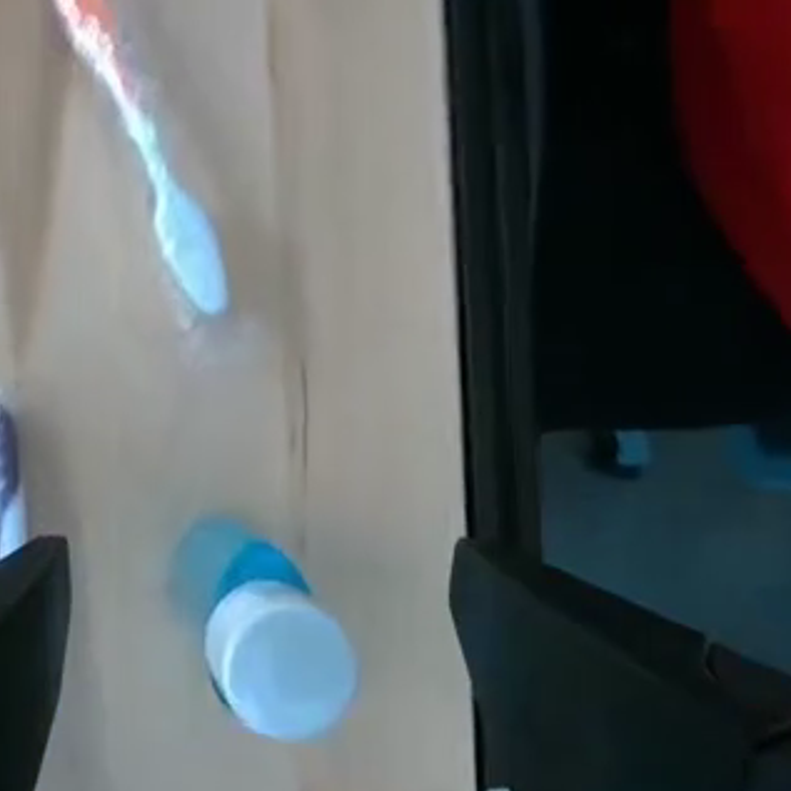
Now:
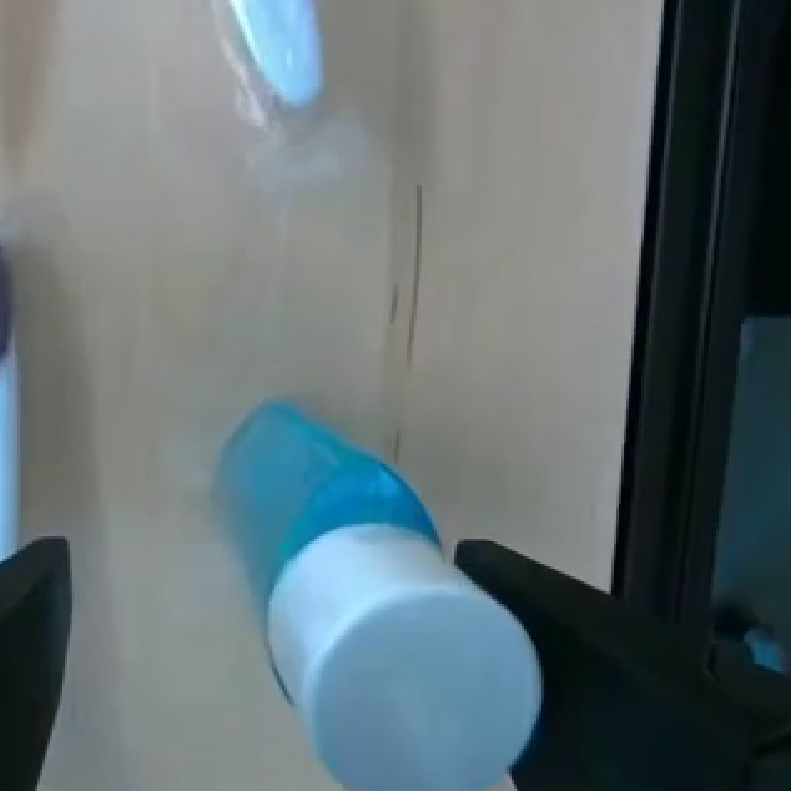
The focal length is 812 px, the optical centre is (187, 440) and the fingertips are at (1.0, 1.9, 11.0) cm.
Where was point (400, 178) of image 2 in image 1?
[288, 355]
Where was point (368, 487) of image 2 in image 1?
[266, 560]
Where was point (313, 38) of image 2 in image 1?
[220, 275]
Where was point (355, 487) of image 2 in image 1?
[258, 561]
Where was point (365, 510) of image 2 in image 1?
[264, 573]
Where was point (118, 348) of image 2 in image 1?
[96, 483]
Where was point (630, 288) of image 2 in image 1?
[455, 415]
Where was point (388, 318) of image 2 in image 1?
[288, 450]
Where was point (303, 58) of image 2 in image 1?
[214, 286]
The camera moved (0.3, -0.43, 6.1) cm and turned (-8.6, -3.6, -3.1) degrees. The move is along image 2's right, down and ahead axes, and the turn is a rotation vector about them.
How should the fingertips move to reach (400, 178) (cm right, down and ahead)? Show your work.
Match in image 1: (288, 355)
Lens distortion: small
With the camera's turn undone = (288, 355) rotated by (8.6, 3.6, 3.1) degrees = (352, 235)
Parallax in y = 235 - 178 = 57 px
Pixels from centre = 235 - 440 = -205 px
Depth = (focal length * move down - pixels from centre * move ahead) / parallax = (812 * (-0.43) - (-205) * 6.1) / 57 = (-349.16 - (-1250.5)) / 57 = 901.34 / 57 = 15.8 cm
Right of the camera = (x - centre x) * depth / focal length = (400 - 187) * 15.8 / 812 = 4.1 cm
Down from the camera = (y - centre y) * depth / focal length = (178 - 440) * 15.8 / 812 = -5.1 cm
From the fingertips = (right, down, depth) - fingertips = (4.1, -5.1, 15.8) - (1.0, 1.9, 11.0) = (3.1, -7.0, 4.8) cm
Between the fingers? no
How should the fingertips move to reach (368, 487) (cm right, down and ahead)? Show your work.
Match in image 1: (266, 560)
Lens distortion: small
With the camera's turn undone = (266, 560) rotated by (8.6, 3.6, 3.1) degrees = (313, 443)
Parallax in x = 313 - 368 = -55 px
Pixels from centre = 313 - 187 = 126 px
Depth = (focal length * move right - pixels from centre * move ahead) / parallax = (812 * 0.3 - 126 * 6.1) / (-55) = (243.6 - 768.6) / (-55) = -525 / (-55) = 9.5 cm
Right of the camera = (x - centre x) * depth / focal length = (368 - 187) * 9.5 / 812 = 2.1 cm
Down from the camera = (y - centre y) * depth / focal length = (487 - 440) * 9.5 / 812 = 0.5 cm
From the fingertips = (right, down, depth) - fingertips = (2.1, 0.5, 9.5) - (1.0, 1.9, 11.0) = (1.1, -1.4, -1.5) cm
Between the fingers? maybe
